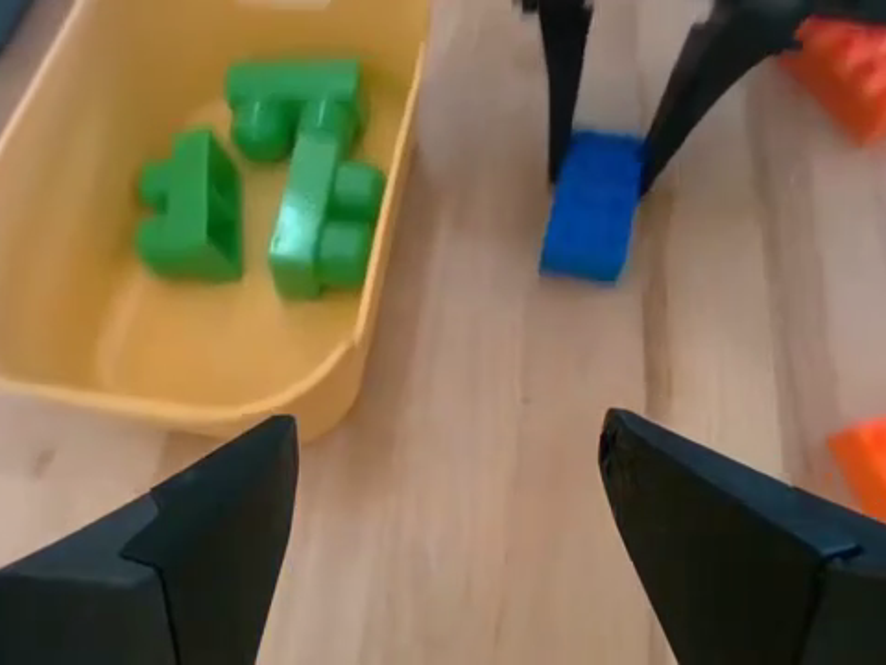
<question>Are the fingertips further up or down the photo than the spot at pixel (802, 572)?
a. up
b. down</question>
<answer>a</answer>
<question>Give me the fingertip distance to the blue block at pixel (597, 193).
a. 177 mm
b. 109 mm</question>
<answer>a</answer>
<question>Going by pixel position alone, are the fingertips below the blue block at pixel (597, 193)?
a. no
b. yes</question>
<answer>b</answer>
